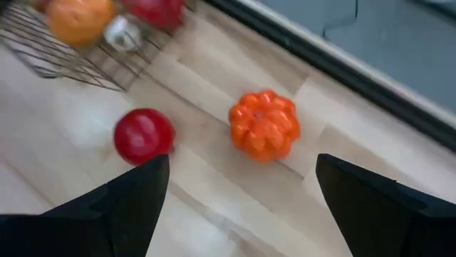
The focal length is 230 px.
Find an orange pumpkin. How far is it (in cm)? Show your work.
Position in the image: (263, 121)
Edges: (259, 92), (269, 160)
Apparent size = √((269 − 259)² + (160 − 92)²) = 69 px
True size ≈ 7.5 cm
Distance from the camera = focal length × true size ÷ apparent size = 230 × 7.5 ÷ 69 = 25.0 cm
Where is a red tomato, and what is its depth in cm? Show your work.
Position in the image: (144, 133)
Edges: (115, 145), (170, 123)
Apparent size = √((170 − 115)² + (145 − 123)²) = 59 px
True size ≈ 6.4 cm
Distance from the camera = focal length × true size ÷ apparent size = 230 × 6.4 ÷ 59 = 24.9 cm
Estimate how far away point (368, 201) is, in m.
0.075
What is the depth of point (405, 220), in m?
0.062
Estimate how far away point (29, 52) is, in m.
0.348
